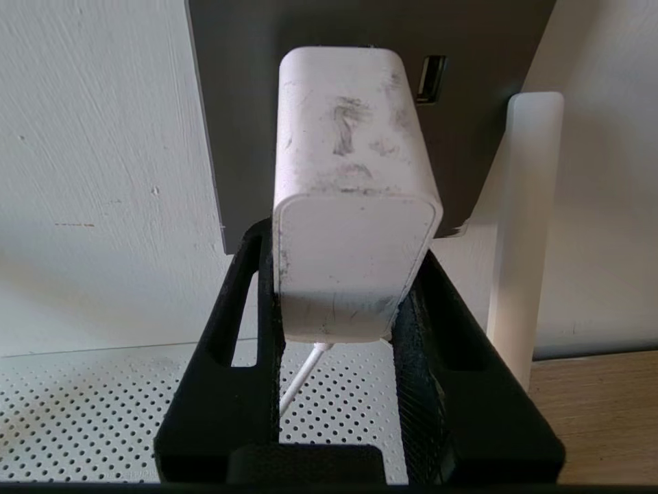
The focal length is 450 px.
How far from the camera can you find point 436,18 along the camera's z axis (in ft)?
0.371

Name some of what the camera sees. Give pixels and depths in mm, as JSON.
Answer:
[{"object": "dark grey wall socket", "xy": [236, 103], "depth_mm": 120}, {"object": "router", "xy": [79, 412], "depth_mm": 191}, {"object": "adapter", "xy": [354, 199], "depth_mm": 81}]

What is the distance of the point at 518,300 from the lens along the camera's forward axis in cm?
14.7

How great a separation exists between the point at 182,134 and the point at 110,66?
27mm

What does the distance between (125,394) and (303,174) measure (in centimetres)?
16.8

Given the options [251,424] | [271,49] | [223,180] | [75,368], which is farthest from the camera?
[75,368]

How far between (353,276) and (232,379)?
35 mm

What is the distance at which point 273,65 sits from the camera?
0.115 m

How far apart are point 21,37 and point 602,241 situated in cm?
23.2

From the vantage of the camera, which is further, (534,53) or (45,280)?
(45,280)

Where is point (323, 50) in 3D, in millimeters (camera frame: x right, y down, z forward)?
(-2, -47, 106)

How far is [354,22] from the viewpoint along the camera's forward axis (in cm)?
11.1

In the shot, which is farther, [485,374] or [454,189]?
[454,189]

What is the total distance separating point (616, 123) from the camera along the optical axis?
0.535ft

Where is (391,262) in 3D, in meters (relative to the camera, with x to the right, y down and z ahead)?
(0.013, 0.003, 0.094)

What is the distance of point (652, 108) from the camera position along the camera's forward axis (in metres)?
0.160

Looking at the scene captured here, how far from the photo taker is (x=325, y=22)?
0.110 m

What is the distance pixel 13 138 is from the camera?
0.128m
